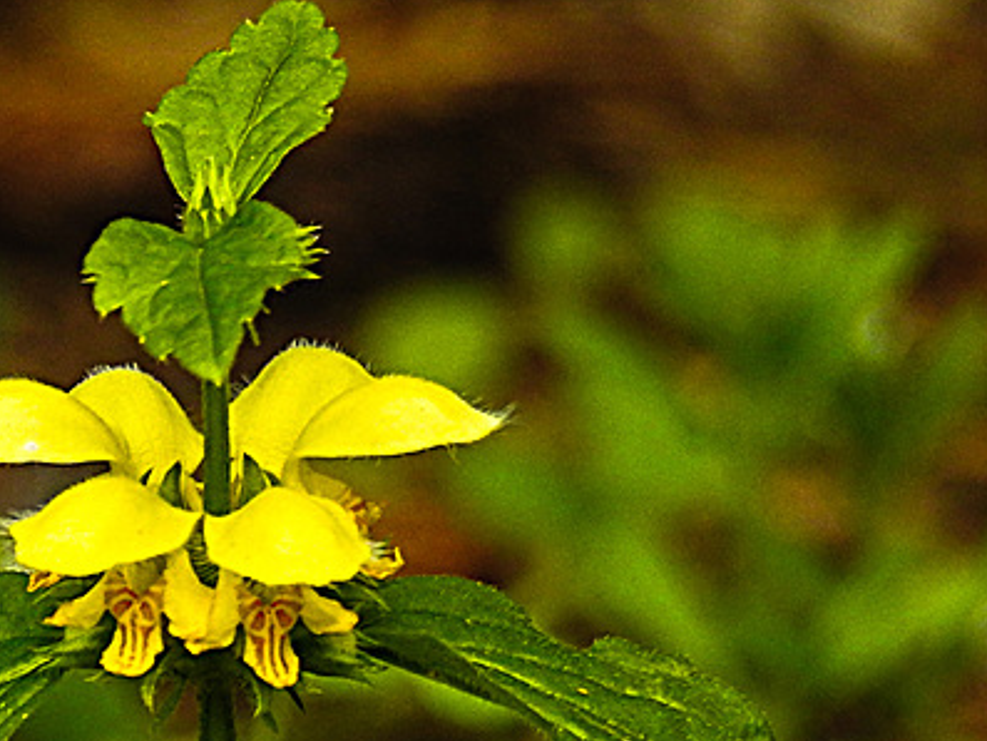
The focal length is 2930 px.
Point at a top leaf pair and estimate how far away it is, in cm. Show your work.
Location: (220, 195)
Edge pixels: (160, 359), (299, 6)
Size in the image = √((299 − 160)² + (359 − 6)²) = 379 px
Real size ≈ 2.2 cm
Depth = focal length × real size ÷ size in the image = 2930 × 2.2 ÷ 379 = 17.0 cm
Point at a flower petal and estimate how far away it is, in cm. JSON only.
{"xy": [21, 428], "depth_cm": 17.7}
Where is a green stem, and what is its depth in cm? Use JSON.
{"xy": [220, 724], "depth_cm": 17.9}
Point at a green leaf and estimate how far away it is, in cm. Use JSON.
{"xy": [630, 722], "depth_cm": 16.9}
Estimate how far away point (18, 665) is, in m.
0.173
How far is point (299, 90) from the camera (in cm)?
17.0
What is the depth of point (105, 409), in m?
0.185
